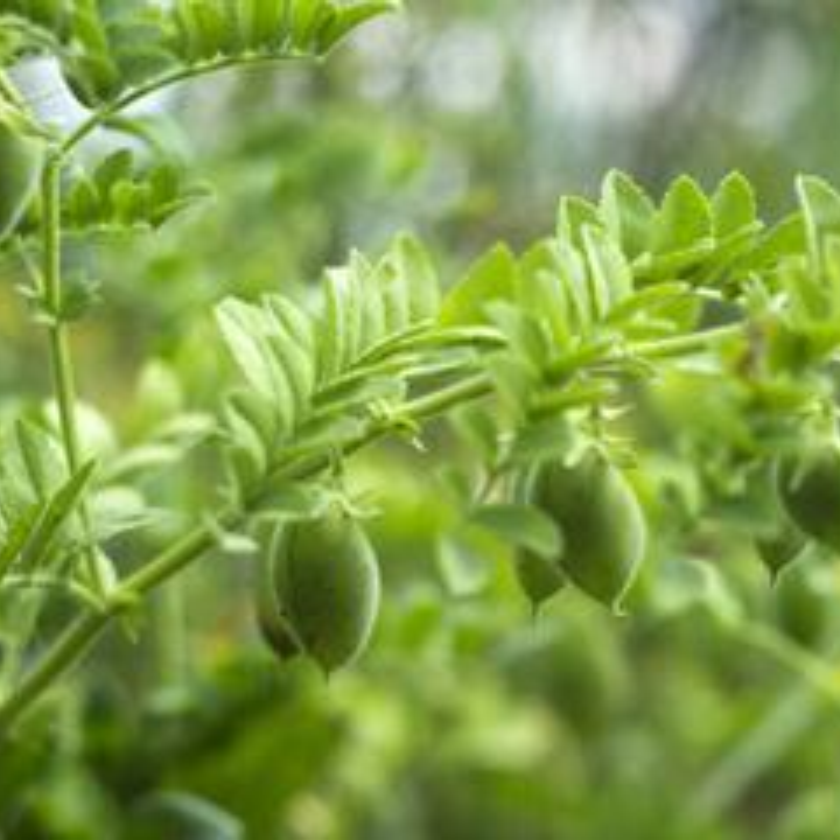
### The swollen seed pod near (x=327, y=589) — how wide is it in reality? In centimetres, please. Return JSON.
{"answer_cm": 1.5}

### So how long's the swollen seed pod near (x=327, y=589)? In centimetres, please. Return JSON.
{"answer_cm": 2.2}

